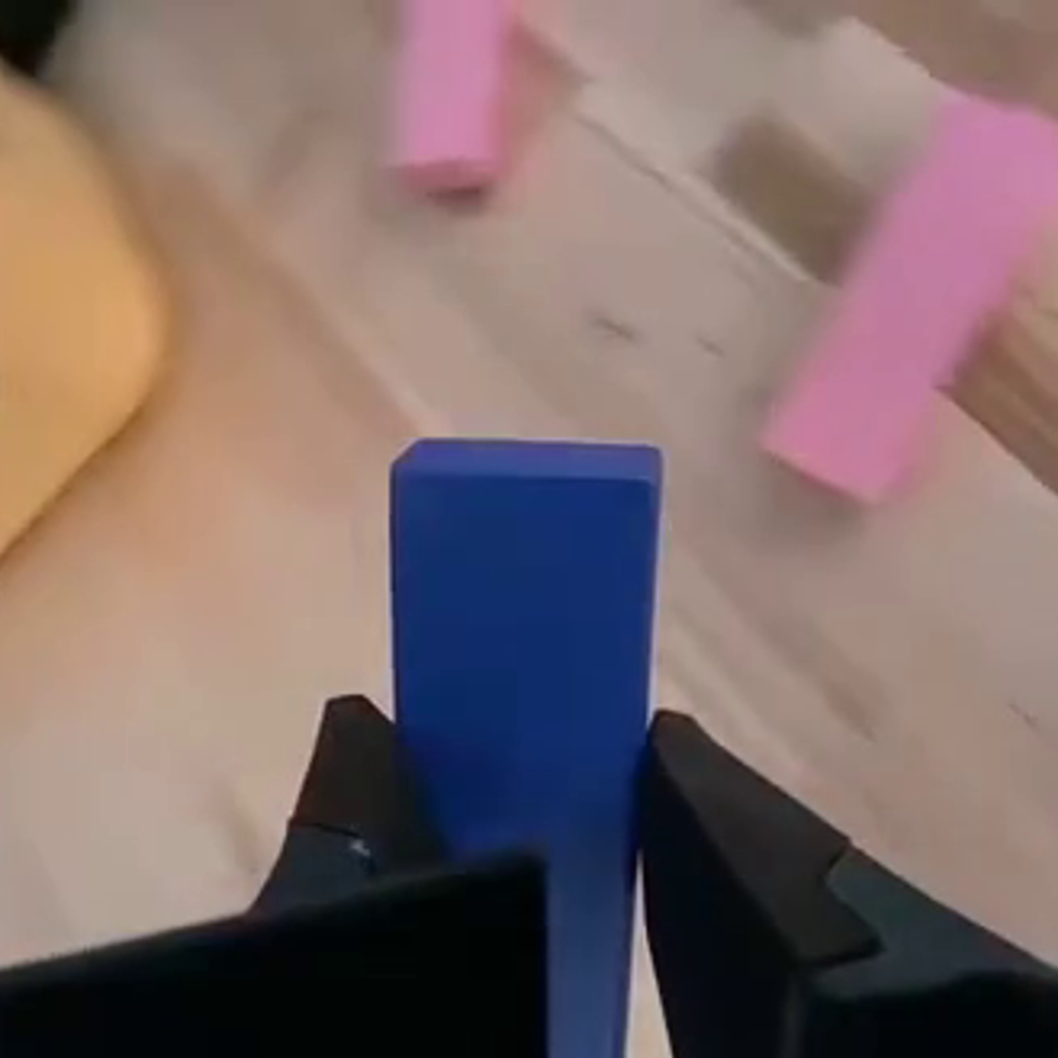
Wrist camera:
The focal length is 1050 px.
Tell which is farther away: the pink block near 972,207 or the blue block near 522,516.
Farther: the pink block

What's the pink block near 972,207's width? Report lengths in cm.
Somewhere near 2.8 centimetres.

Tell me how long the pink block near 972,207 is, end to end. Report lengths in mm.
Roughly 78 millimetres at its longest.

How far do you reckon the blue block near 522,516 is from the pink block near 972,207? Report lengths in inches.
Estimated: 5.7 inches.

